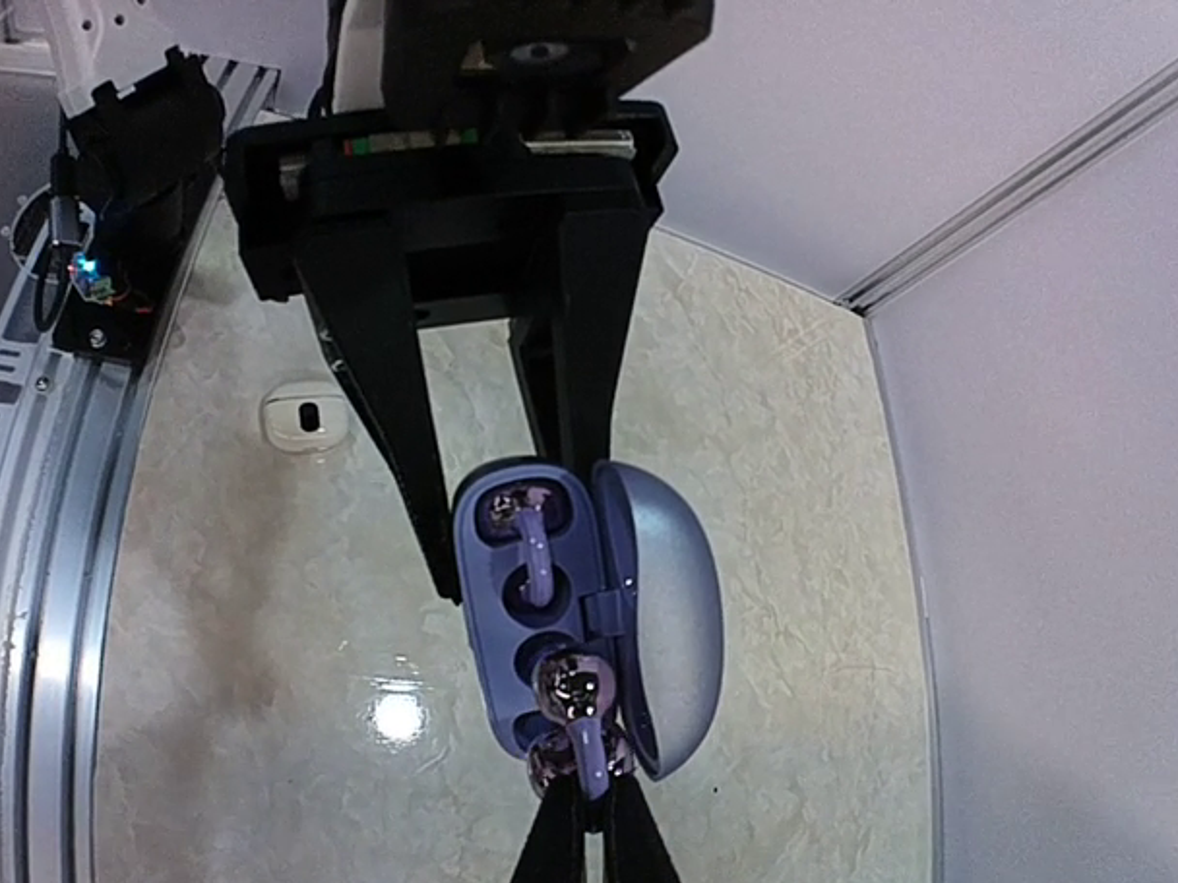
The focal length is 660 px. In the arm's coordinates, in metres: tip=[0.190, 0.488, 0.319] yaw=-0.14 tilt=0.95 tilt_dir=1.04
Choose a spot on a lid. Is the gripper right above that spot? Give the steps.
Lid: pixel (661, 562)
Where the gripper would land: (591, 802)
Error right in the image: about 0.010 m
Error up in the image: about 0.039 m
Image right, in the arm's axes = (cos(yaw), sin(yaw)) = (cos(-0.14), sin(-0.14)) = (0.990, -0.140)
Image up, in the arm's axes = (-sin(yaw), cos(yaw)) = (0.140, 0.990)
Move = error right * image right + error up * image up = 0.010 * (0.990, -0.140) + 0.039 * (0.140, 0.990) = (0.015, 0.037) m
New position = tip + move = (0.190, 0.488) + (0.015, 0.037) = (0.205, 0.525) m
Distance to move = sqrt(0.015^2 + 0.037^2) = 0.040 m
Lined up (within 0.02 m)? 0.040 >= 0.02, so no
